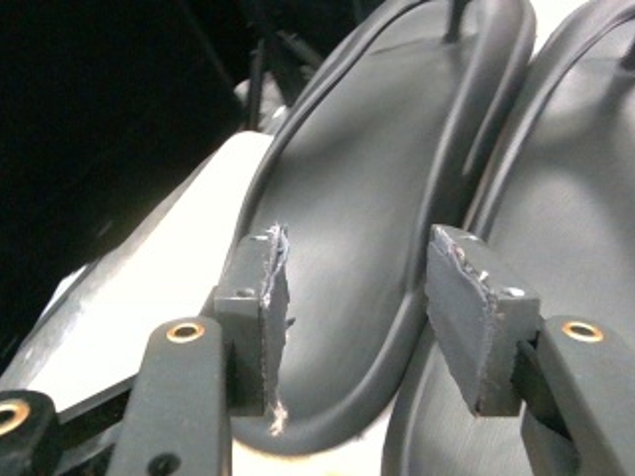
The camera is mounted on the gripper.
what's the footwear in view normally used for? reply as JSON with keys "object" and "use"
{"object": "flip-flop", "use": "worn on the foot as casual open footwear"}

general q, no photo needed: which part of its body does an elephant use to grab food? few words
Its trunk.

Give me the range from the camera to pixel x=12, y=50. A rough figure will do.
around 962 millimeters

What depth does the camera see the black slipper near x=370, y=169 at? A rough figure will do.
around 212 millimeters

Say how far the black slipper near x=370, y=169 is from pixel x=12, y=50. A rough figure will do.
around 1098 millimeters

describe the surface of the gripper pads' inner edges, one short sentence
The edges look worn and ragged, with pale scuffs and frayed bits.

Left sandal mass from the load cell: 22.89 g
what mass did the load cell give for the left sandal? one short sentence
The load cell gave 22.89 g for the left sandal.

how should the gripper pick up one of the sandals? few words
Pinch the raised side rim gently.

